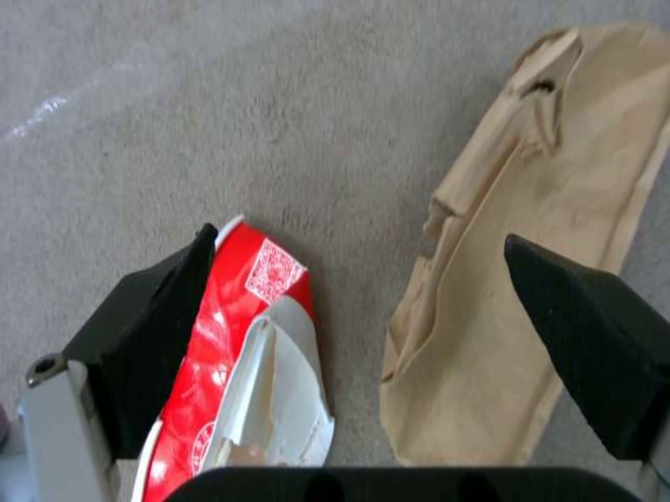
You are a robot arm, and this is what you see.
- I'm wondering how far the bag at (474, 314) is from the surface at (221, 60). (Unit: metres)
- My estimate is 0.248 m.
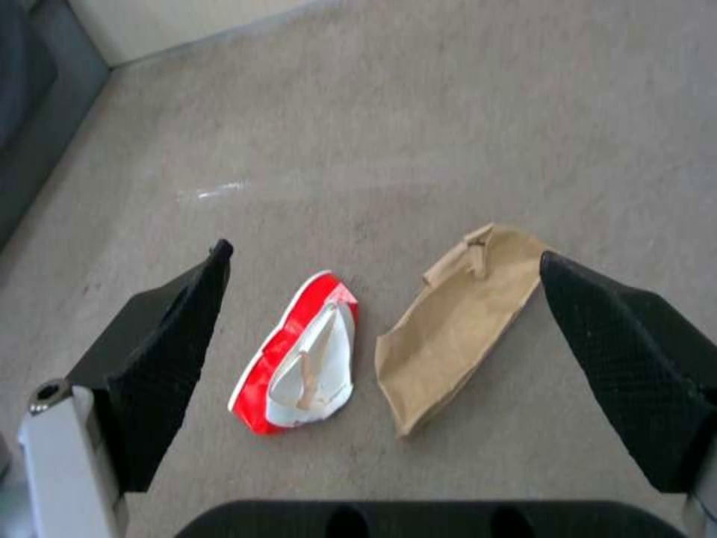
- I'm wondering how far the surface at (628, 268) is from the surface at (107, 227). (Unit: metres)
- My estimate is 0.794 m.
